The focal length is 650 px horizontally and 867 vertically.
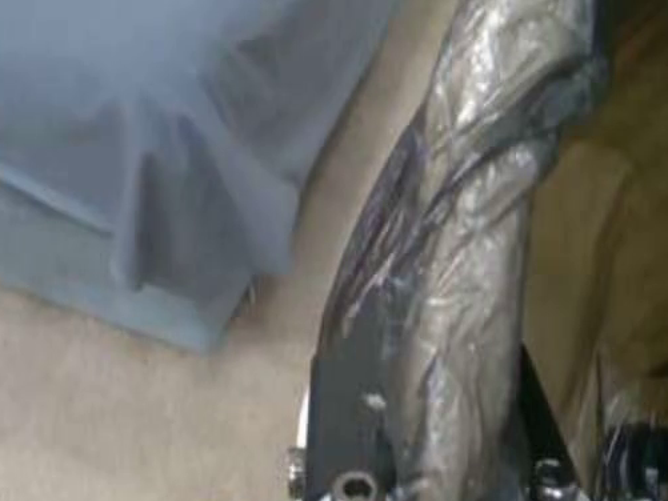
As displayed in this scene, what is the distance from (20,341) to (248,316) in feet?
0.884

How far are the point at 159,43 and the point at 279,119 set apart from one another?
144 millimetres

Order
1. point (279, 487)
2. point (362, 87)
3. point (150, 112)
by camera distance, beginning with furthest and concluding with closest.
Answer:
1. point (362, 87)
2. point (279, 487)
3. point (150, 112)

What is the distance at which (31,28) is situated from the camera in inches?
21.26

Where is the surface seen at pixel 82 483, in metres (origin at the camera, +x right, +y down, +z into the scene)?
(-0.251, 0.175, 0.639)

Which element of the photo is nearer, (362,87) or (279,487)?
(279,487)

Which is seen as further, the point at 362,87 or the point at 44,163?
the point at 362,87

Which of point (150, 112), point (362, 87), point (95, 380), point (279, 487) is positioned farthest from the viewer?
point (362, 87)

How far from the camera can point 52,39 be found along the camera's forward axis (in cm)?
53.1

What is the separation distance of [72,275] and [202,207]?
0.861 feet

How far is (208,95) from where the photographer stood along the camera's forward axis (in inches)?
20.95

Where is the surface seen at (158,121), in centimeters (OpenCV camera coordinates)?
(-13.3, -7.2, 50.9)

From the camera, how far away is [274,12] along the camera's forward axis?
60.8cm

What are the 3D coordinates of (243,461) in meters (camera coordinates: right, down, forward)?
(-0.089, 0.159, 0.642)

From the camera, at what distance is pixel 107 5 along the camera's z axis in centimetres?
55.3

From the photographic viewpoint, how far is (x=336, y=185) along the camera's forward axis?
88.1 cm

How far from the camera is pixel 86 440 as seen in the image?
0.671 meters

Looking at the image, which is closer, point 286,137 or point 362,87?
point 286,137

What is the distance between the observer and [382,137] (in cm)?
93.1

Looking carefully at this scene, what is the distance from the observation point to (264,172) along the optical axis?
596 millimetres

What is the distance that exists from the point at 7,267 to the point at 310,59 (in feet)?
1.351

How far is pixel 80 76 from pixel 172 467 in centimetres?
29.4

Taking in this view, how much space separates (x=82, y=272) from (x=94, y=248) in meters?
0.055
